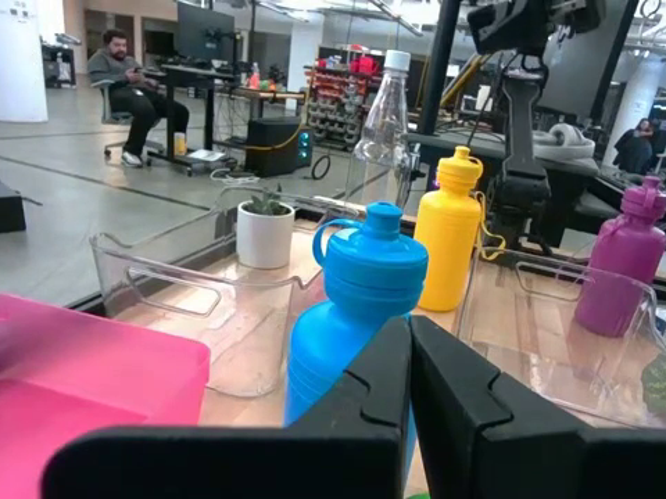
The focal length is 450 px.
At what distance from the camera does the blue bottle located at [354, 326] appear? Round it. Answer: About 19 centimetres
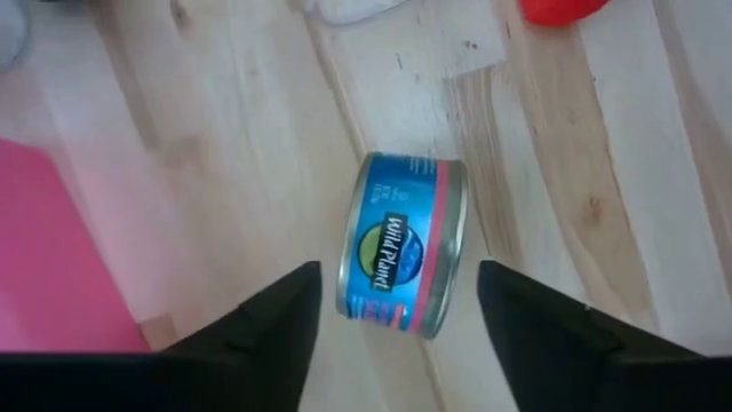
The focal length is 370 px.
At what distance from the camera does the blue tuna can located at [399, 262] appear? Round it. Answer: About 14 centimetres
